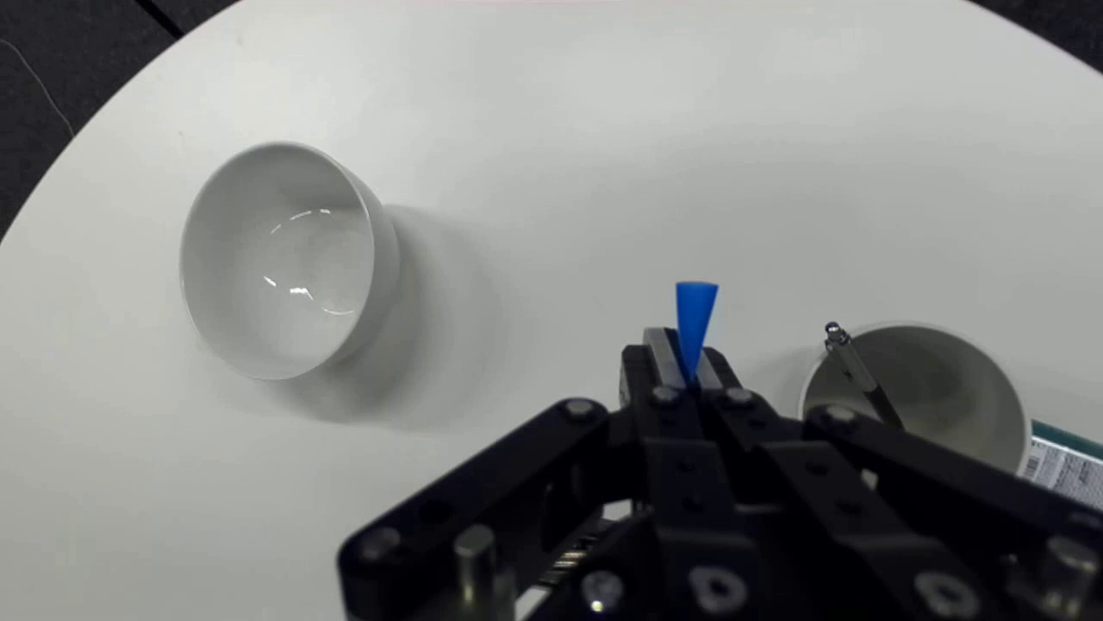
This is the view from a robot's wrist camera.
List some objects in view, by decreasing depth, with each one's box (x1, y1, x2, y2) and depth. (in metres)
- white bowl: [180, 143, 399, 380], 0.445 m
- white cup: [798, 323, 1031, 474], 0.315 m
- silver pen: [825, 322, 904, 429], 0.257 m

